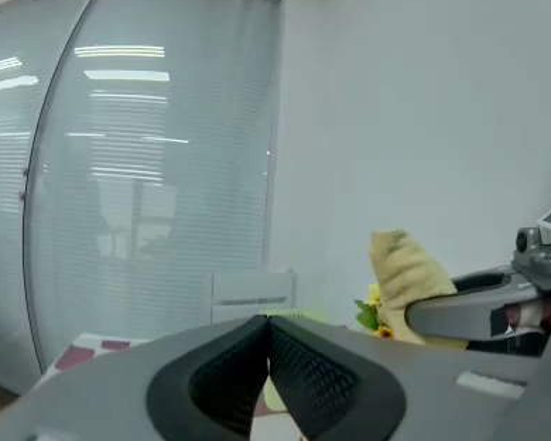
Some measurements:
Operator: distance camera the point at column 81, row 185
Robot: Somewhere near 0.662 m.
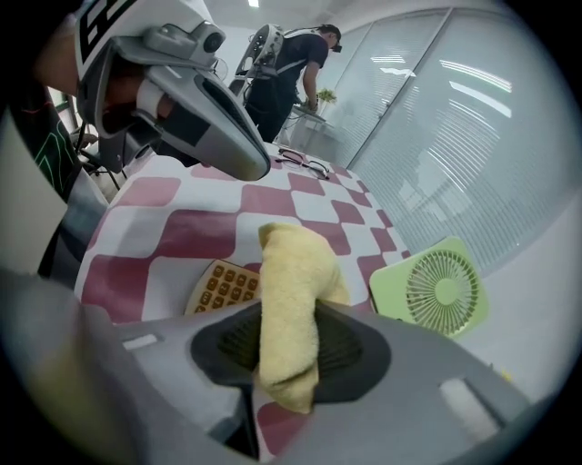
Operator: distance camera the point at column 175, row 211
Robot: Somewhere near 0.132 m.
